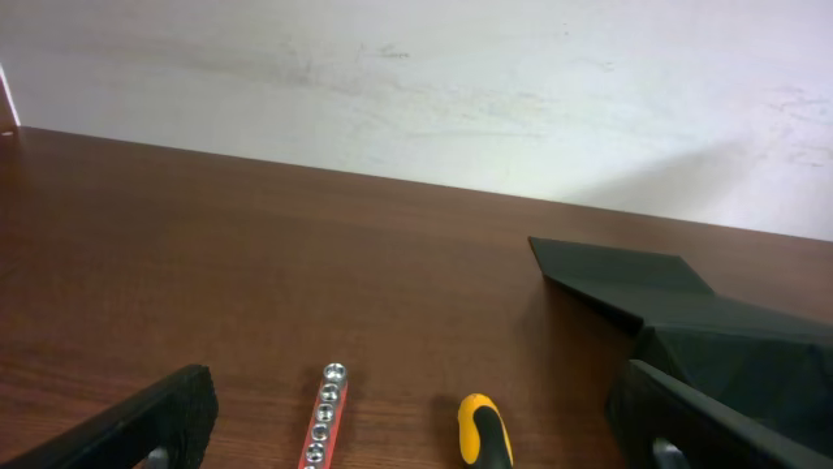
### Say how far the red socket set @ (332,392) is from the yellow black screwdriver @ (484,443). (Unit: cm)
The segment joining the red socket set @ (332,392) and the yellow black screwdriver @ (484,443) has a length of 9.7 cm.

